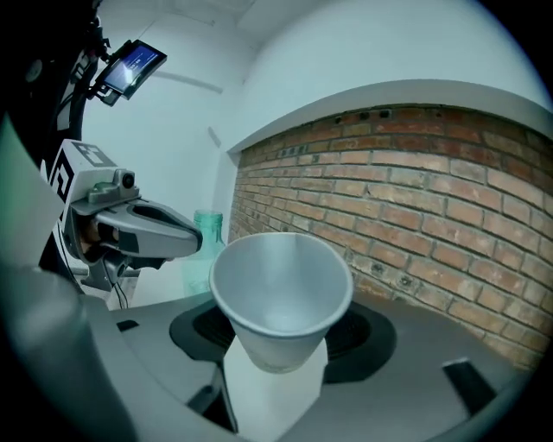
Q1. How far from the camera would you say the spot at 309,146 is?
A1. 55.0 cm

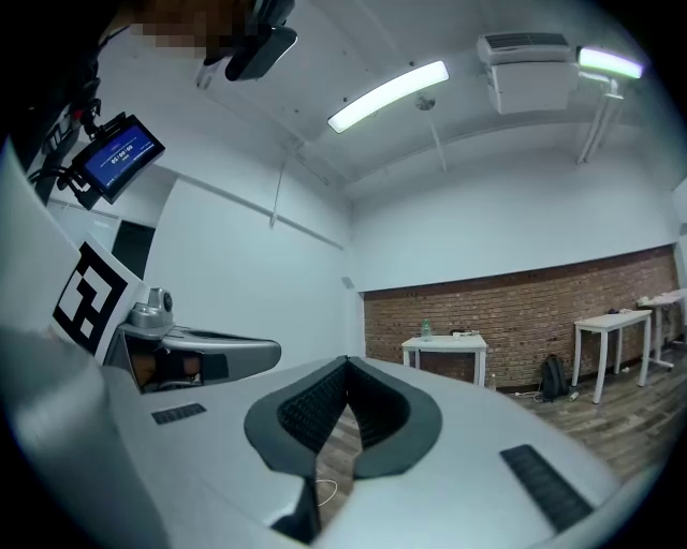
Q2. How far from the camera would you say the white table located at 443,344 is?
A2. 136.1 cm

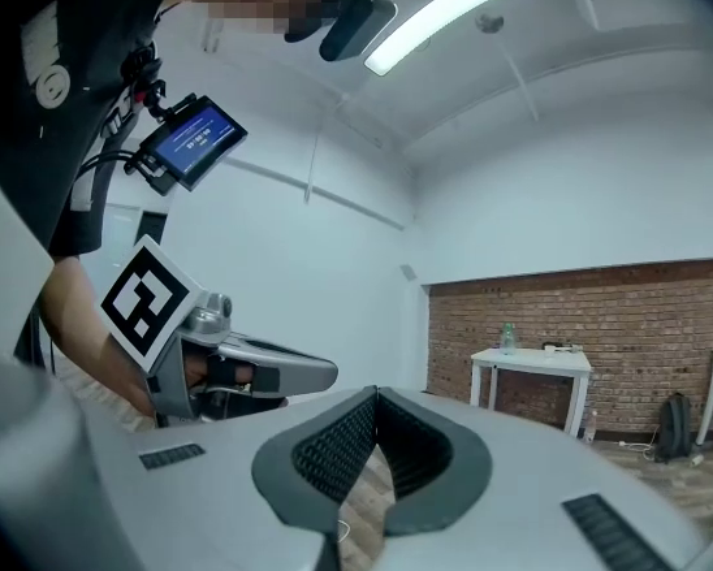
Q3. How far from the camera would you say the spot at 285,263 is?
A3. 156.6 cm

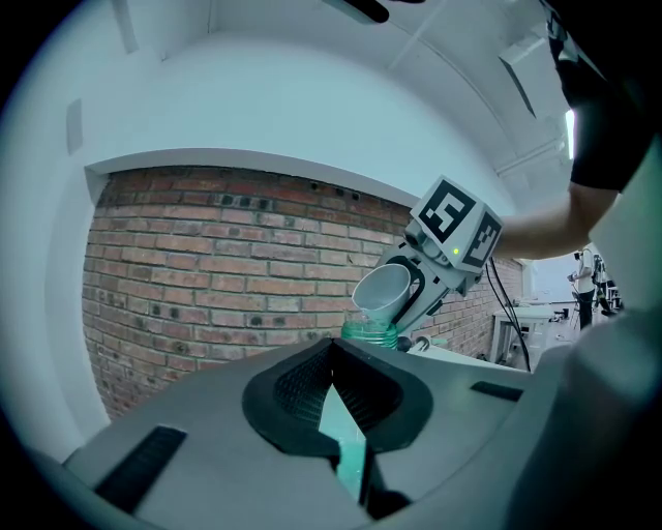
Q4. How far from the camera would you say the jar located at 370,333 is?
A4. 15.7 cm

